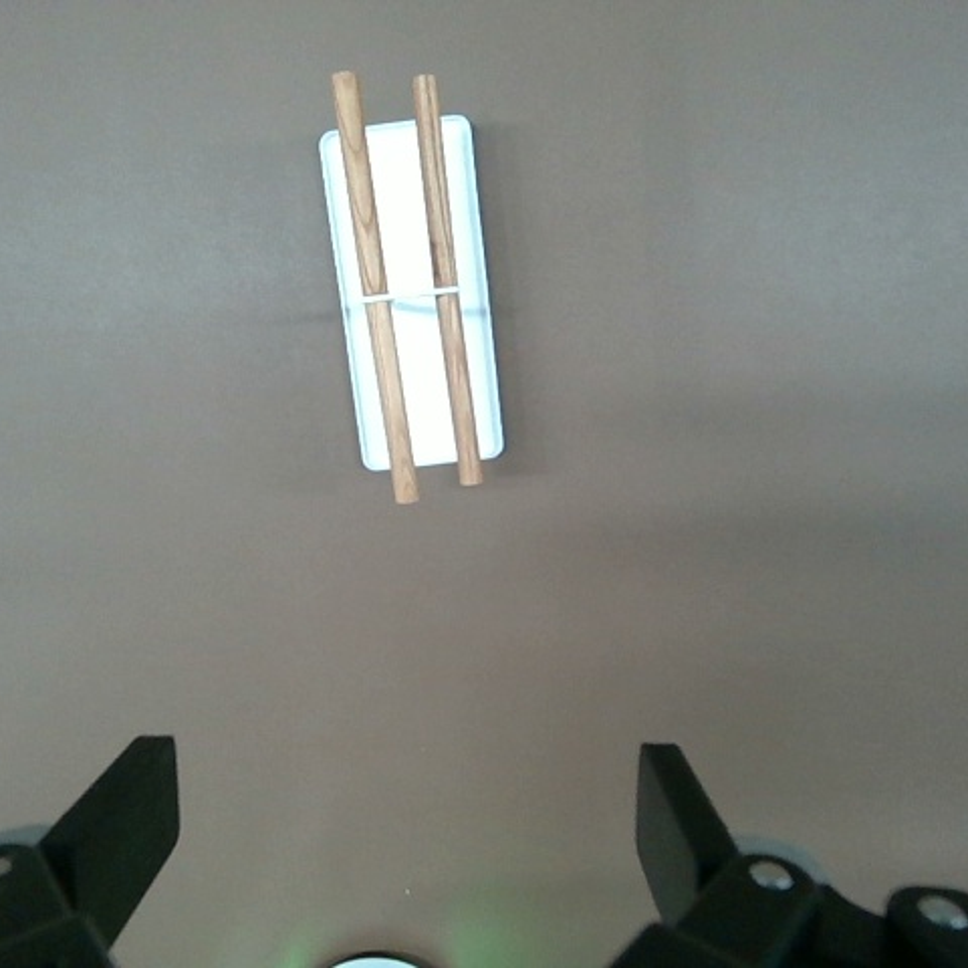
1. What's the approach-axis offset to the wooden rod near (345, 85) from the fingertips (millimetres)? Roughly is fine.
277
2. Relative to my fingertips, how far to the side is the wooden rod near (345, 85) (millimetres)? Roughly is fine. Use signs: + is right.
-51
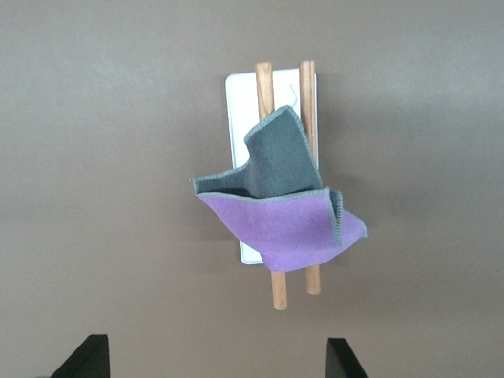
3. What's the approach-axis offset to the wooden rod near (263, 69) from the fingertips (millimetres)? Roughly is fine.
166
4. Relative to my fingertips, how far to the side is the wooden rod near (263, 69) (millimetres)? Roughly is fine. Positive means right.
+28
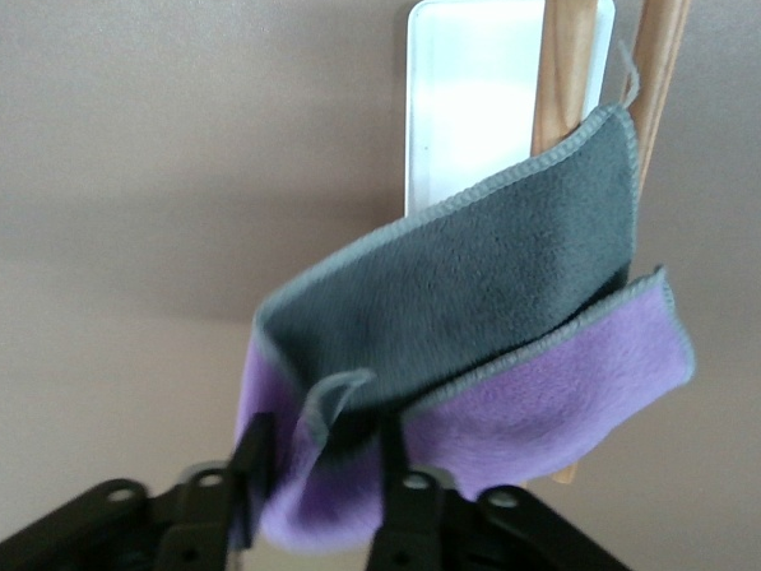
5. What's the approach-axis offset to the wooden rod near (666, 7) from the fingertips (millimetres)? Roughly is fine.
15
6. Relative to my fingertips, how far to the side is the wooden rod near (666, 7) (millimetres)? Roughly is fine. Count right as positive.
+115
